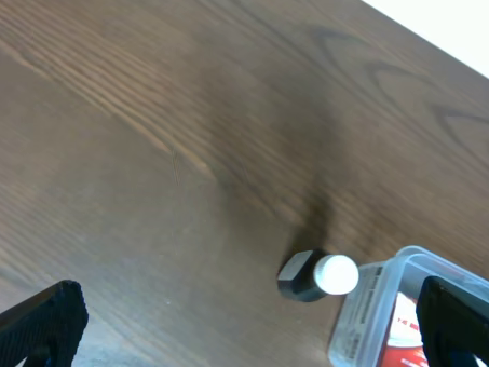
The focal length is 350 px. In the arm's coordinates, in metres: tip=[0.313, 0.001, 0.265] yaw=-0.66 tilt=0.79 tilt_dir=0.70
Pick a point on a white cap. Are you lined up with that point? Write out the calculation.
White cap: pixel (335, 274)
Spot straight below the gripper: (185, 288)
Error right in the picture ≈ 0.108 m
Error up in the picture ≈ 0.011 m
Picture right, in the arm's axes = (cos(yaw), sin(yaw)) = (cos(-0.66), sin(-0.66)) = (0.790, -0.613)
Picture up, in the arm's axes = (-sin(yaw), cos(yaw)) = (0.613, 0.790)
Move = error right × picture right + error up × picture up = 0.108 × (0.790, -0.613) + 0.011 × (0.613, 0.790) = (0.092, -0.058) m
Target = tip + move = (0.313, 0.001) + (0.092, -0.058) = (0.405, -0.057) m
Length of the move = √(0.092² + (-0.058)²) = 0.109 m
Lined up (within 0.02 m)? 0.109 ≥ 0.02, so no
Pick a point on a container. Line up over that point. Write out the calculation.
Container: pixel (371, 335)
Spot straight below the gripper: (185, 288)
Error right in the picture ≈ 0.149 m
Error up in the picture ≈ -0.035 m
Picture right, in the arm's axes = (cos(yaw), sin(yaw)) = (cos(-0.66), sin(-0.66)) = (0.790, -0.613)
Picture up, in the arm's axes = (-sin(yaw), cos(yaw)) = (0.613, 0.790)
Move = error right × picture right + error up × picture up = 0.149 × (0.790, -0.613) + (-0.035) × (0.613, 0.790) = (0.096, -0.119) m
Target = tip + move = (0.313, 0.001) + (0.096, -0.119) = (0.409, -0.118) m
Length of the move = √(0.096² + (-0.119)²) = 0.153 m
Lined up before the move (within 0.02 m)? 0.153 ≥ 0.02, so no
